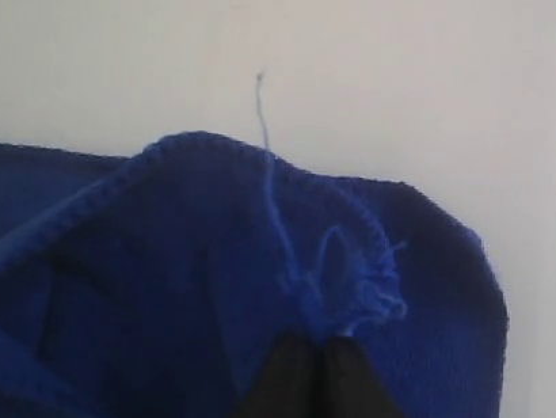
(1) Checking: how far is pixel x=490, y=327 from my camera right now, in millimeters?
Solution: It's 190 mm away.
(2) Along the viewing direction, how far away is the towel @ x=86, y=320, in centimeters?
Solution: Roughly 19.8 cm.
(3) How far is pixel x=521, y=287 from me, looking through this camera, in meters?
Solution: Pixel x=521, y=287 sits about 0.200 m away.
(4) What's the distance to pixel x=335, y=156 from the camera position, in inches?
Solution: Somewhere near 8.5 in.
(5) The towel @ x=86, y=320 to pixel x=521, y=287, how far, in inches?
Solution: My estimate is 5.1 in.
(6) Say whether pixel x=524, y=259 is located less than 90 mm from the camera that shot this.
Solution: Nope
